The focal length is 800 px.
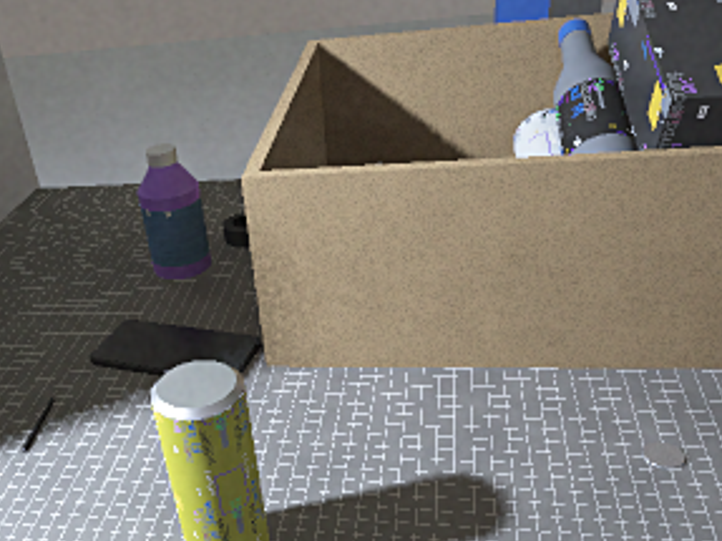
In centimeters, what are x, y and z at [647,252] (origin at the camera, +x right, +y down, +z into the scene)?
(19.8, -1.0, 60.3)

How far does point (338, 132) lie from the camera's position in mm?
980

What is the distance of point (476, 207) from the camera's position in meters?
0.594

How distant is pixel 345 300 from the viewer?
63.7 centimetres

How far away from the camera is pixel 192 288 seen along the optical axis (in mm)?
803

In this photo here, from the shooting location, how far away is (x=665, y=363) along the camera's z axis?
0.646 meters

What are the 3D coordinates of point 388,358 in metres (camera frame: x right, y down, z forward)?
(0.022, 0.073, 0.661)

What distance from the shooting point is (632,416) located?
598mm

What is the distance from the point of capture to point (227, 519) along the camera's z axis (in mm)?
445

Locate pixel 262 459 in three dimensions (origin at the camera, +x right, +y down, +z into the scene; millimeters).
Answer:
(-71, 137, 569)

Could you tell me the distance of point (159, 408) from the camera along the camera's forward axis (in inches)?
16.31

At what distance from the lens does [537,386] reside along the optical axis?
0.634m

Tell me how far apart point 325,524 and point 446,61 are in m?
0.590

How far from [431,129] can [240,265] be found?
0.949 feet
